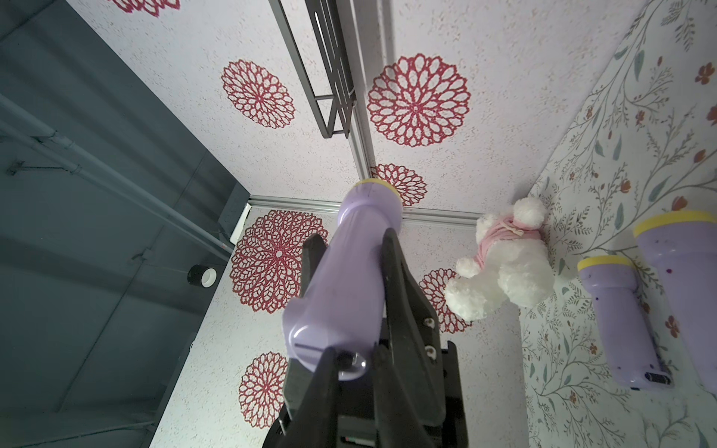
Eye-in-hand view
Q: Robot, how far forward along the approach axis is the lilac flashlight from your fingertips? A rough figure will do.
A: 26 mm
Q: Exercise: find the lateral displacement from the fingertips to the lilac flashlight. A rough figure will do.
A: 4 mm to the left
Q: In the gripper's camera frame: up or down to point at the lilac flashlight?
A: up
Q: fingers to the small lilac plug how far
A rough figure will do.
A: 5 mm
